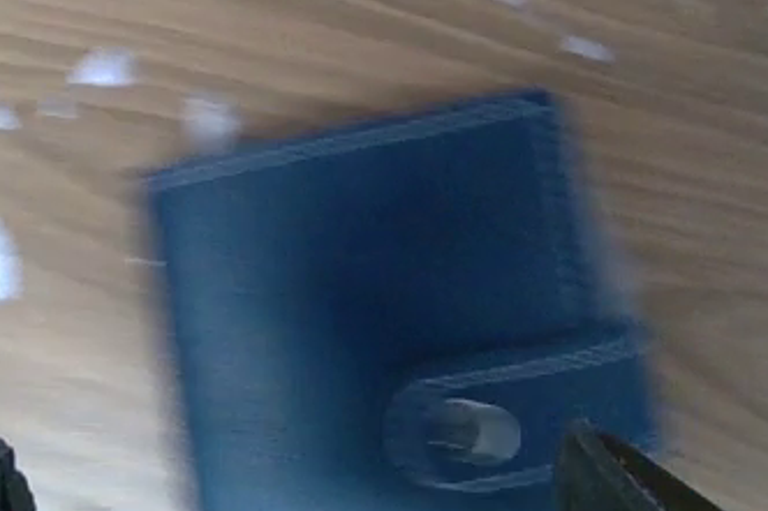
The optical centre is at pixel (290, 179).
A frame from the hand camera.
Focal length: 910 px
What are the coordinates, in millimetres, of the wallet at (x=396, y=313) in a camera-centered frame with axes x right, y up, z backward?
[18, -22, -149]

